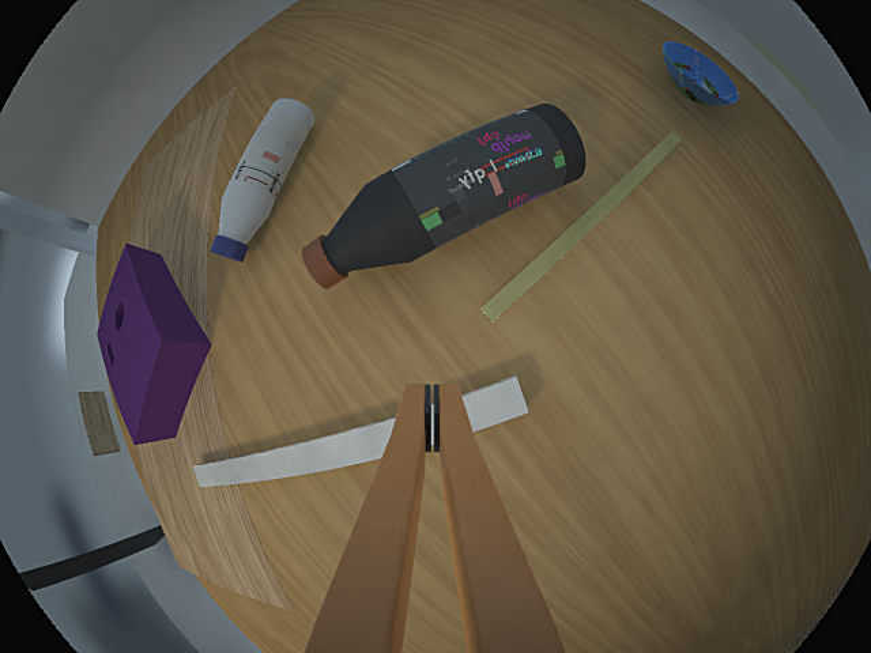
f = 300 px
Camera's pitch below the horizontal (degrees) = 78
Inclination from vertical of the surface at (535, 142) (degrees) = 69
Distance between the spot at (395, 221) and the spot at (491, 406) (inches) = 4.3
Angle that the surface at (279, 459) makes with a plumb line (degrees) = 90
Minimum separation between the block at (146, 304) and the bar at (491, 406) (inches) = 1.9
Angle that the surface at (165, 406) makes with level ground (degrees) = 90
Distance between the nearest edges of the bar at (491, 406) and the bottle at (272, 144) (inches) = 5.6
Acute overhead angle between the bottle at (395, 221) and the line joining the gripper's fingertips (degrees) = 27
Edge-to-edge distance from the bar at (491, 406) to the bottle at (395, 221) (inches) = 3.1
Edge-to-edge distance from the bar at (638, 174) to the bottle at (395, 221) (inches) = 0.8
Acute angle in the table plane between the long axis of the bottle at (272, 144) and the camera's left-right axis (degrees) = 74
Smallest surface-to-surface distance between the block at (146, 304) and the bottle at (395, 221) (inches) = 5.4
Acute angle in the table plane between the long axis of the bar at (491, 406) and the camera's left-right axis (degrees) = 20
